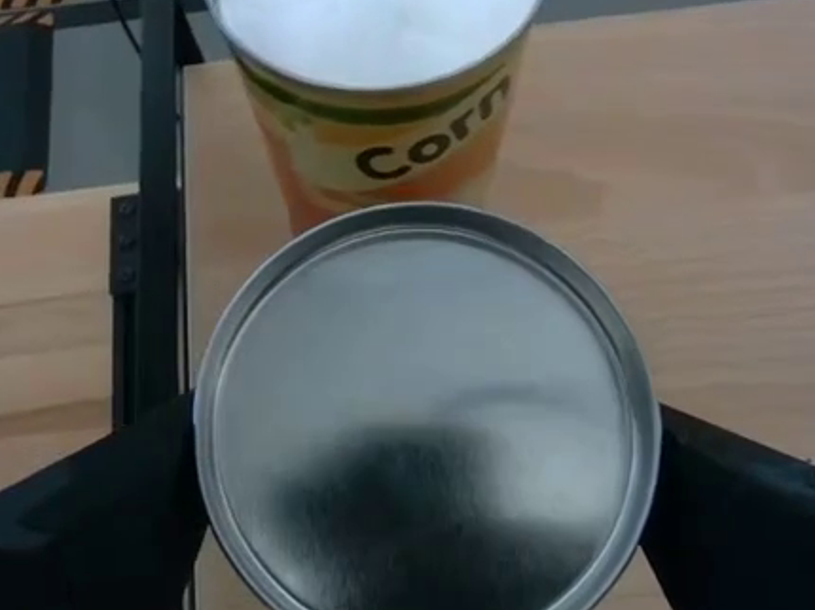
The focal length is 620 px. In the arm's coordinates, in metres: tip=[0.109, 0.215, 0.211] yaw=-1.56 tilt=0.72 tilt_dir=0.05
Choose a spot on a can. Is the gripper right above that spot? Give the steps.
Can: at (425, 425)
Spot straight below the gripper: (424, 423)
Gap right in the image ≈ -0.001 m
Gap up in the image ≈ -0.005 m
Image right, in the arm's axes = (cos(yaw), sin(yaw)) = (cos(-1.56), sin(-1.56)) = (0.011, -1.000)
Image up, in the arm's axes = (-sin(yaw), cos(yaw)) = (1.000, 0.011)
Move = gap right × image right + gap up × image up = -0.001 × (0.011, -1.000) + (-0.005) × (1.000, 0.011) = (-0.005, 0.001) m
Target = tip + move = (0.109, 0.215) + (-0.005, 0.001) = (0.104, 0.216) m
Distance to move = √((-0.005)² + 0.001²) = 0.005 m
Lined up (within 0.02 m)? 0.005 < 0.02, so yes
